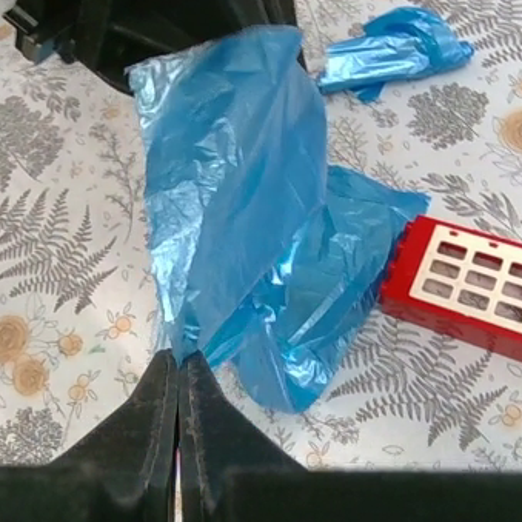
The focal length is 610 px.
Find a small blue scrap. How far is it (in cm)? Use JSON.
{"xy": [408, 43], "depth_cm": 47.0}
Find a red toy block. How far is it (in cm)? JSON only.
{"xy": [487, 290], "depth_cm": 37.1}
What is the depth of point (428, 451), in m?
0.37
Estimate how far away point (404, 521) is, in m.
0.03
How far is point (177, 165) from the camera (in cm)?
13.3
